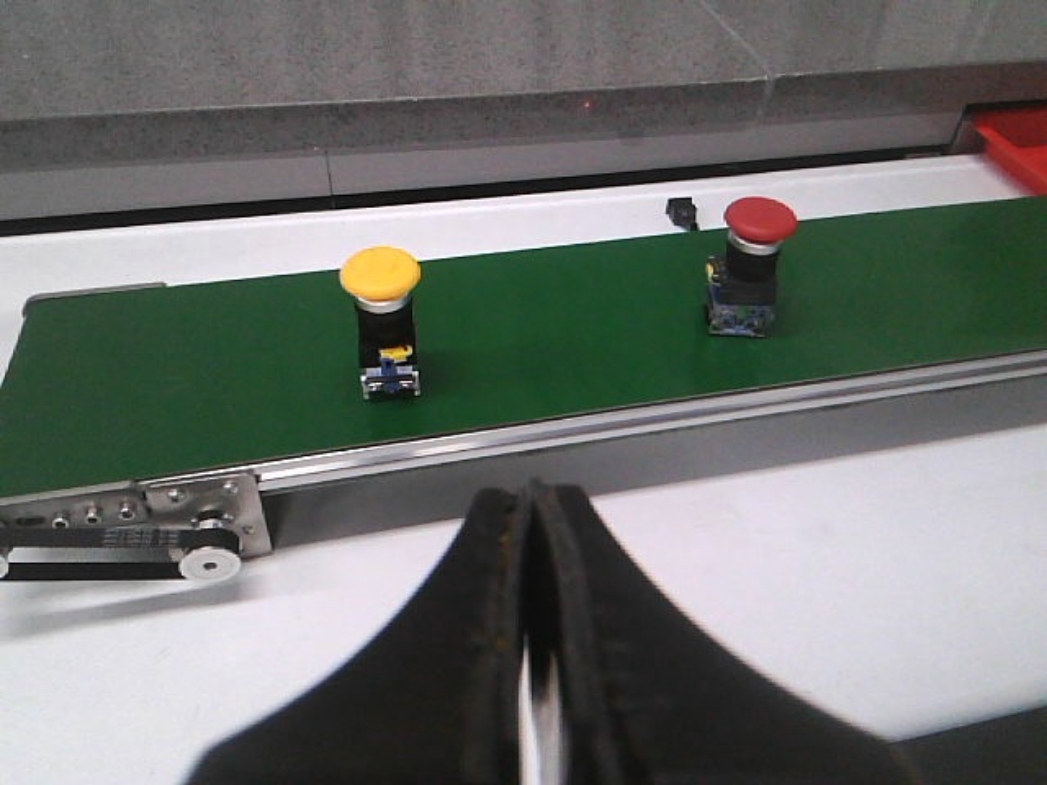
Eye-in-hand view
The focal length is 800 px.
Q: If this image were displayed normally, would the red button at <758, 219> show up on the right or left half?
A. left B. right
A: B. right
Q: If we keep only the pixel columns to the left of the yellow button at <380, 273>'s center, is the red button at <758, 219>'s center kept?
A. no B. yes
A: A. no
